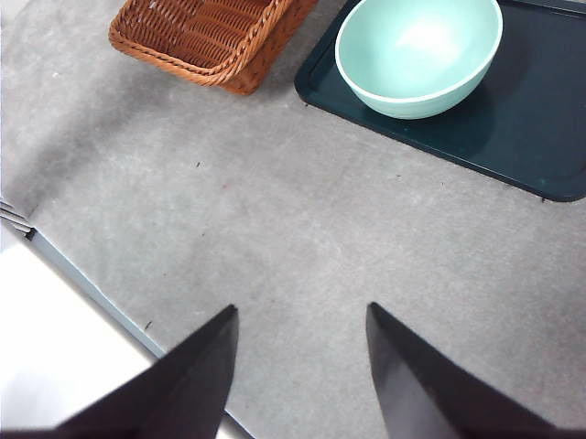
[request] Tell me the distance from the viewpoint to the spot at pixel (60, 197).
[reply] approximately 45.8 cm
[request] Please report the distance between the lens and the spot at pixel (226, 390).
[reply] approximately 10.9 cm
[request] Point to the basket.
[reply] (207, 37)
